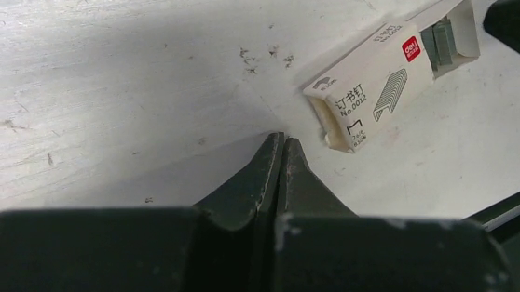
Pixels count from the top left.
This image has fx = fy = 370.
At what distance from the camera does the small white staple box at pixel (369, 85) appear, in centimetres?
Around 14.2 cm.
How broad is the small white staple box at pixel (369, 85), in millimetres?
Around 32 mm.
